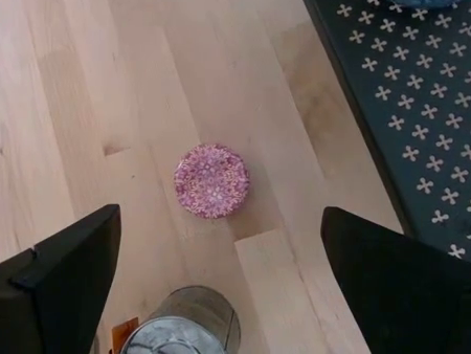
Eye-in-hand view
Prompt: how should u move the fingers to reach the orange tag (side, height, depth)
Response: Left 0.061 metres; down 0.139 metres; forward 0.085 metres.

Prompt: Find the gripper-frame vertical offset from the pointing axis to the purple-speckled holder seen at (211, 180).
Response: Down 0.054 metres.

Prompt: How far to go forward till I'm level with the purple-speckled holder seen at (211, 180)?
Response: Roughly 0.157 metres.

